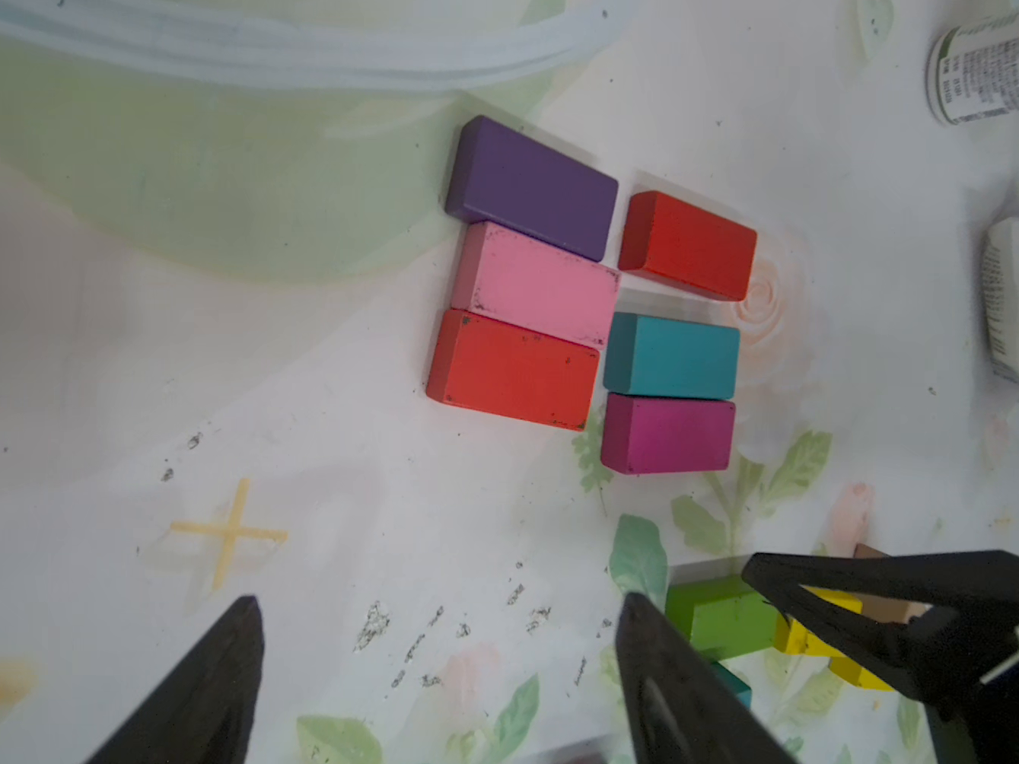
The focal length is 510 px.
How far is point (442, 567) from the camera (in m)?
0.187
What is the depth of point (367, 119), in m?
0.164
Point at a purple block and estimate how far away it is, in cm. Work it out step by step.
Position in the image: (520, 186)
Edges: (520, 232), (546, 147)
Size in pixels = √((546 - 520)² + (232 - 147)²) = 89 px
True size ≈ 3.0 cm
Distance from the camera = focal length · true size / size in pixels = 510 · 3.0 / 89 = 17.2 cm
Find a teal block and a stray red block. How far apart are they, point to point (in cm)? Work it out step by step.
Teal block: at (667, 357), depth ≈ 20.5 cm
Stray red block: at (687, 246), depth ≈ 20.6 cm
Gap across the image ≈ 4.3 cm
Depth gap = 20.6 - 20.5 = 0.1 cm
Straight-line distance = √(gap across the image² + depth gap²) = √(4.3² + 0.1²) = 4.3 cm
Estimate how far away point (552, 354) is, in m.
0.185
